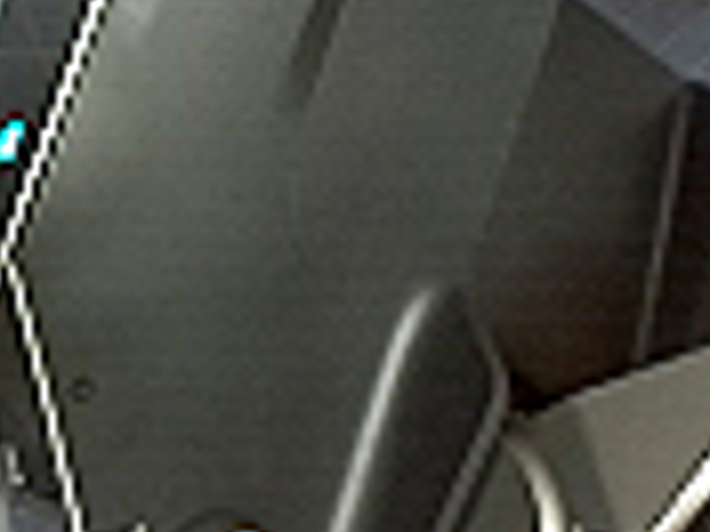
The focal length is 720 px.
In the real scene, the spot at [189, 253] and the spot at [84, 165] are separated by 5.7 cm, point to point.
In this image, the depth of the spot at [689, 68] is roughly 90.8 cm.
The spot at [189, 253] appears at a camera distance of 30.0 cm.
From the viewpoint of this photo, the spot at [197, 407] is 30.8 cm away.
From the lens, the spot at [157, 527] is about 30.0 cm away.
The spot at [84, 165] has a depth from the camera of 27.1 cm.
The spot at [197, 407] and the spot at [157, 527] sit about 5.5 cm from each other.
